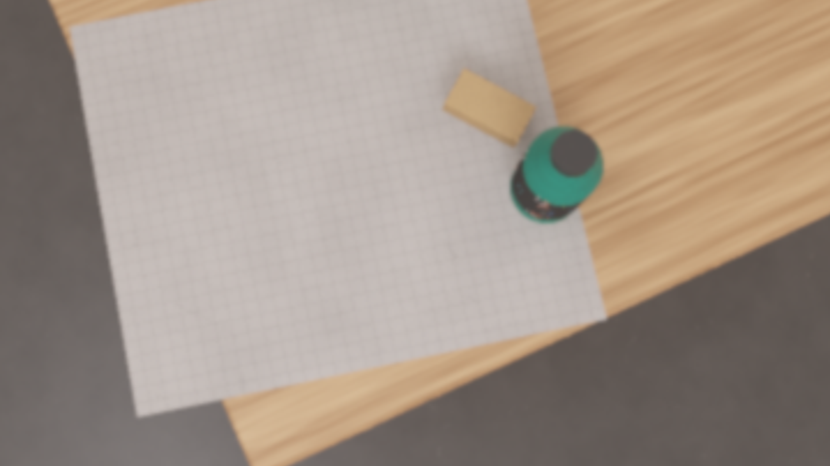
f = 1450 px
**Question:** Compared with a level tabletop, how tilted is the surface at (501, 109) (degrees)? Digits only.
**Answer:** 0

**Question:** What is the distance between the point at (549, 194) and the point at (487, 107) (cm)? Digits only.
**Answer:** 10.9

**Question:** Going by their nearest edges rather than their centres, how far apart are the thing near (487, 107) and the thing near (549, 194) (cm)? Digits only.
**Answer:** 1.1

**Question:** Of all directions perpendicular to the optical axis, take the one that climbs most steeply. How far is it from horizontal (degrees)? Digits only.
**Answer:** 10

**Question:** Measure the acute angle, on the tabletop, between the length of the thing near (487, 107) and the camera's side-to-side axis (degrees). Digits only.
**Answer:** 28

